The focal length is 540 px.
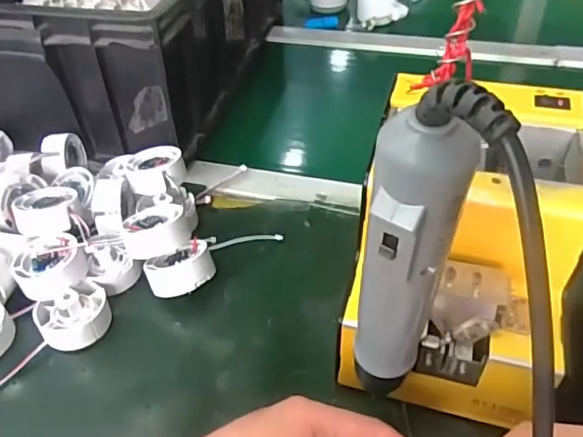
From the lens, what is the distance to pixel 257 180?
21.61 inches

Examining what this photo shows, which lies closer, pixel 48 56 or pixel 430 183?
pixel 430 183

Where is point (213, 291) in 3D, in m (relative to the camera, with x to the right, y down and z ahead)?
(-0.066, 0.061, 0.442)

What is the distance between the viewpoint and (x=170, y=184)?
1.569ft

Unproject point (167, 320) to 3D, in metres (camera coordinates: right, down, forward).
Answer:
(-0.100, 0.082, 0.424)

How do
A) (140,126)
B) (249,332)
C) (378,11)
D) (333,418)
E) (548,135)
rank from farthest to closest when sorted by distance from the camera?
(378,11)
(140,126)
(249,332)
(548,135)
(333,418)

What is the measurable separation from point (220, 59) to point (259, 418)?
0.449 metres

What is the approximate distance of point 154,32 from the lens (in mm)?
449

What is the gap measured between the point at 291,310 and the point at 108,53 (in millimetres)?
285

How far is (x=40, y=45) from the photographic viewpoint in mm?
470

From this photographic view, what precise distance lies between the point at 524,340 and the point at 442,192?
179 mm

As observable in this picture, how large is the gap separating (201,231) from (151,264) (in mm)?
78

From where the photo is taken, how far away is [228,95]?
66.2 centimetres

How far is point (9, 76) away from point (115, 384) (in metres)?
0.456

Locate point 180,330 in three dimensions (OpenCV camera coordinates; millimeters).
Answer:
(-88, 89, 418)

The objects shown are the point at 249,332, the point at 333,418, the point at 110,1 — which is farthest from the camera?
the point at 110,1

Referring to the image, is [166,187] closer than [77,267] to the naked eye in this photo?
No

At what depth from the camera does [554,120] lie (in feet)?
1.169

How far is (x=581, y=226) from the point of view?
11.74 inches

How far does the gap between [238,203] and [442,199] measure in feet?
1.184

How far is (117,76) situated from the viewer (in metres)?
0.500

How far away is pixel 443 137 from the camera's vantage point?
0.540 ft

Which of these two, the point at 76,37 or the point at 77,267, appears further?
the point at 76,37
